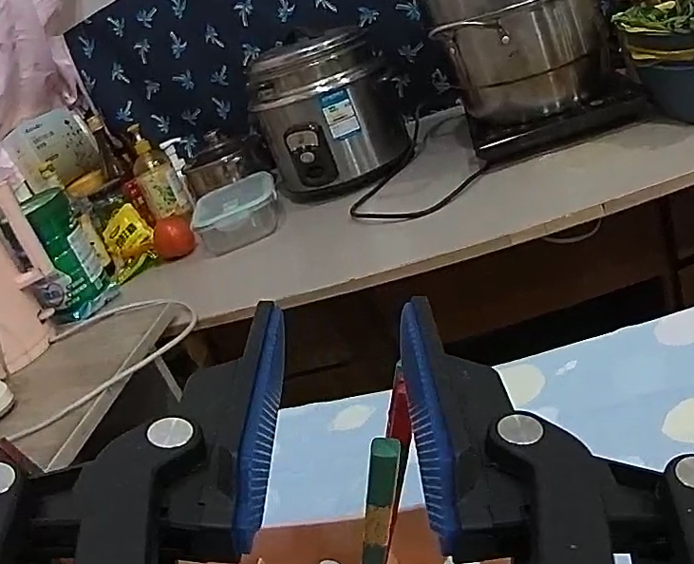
What is the Euclidean distance between the point at [163, 468] and the point at [29, 256] in cm? Just the number.
79.6
Measure the point at [159, 56] to the point at [492, 28], straight line. I need it in cm. Just the number.
79.8
Compared with the point at [163, 468], is the point at [29, 256] farther from the camera? (yes/no)
Yes
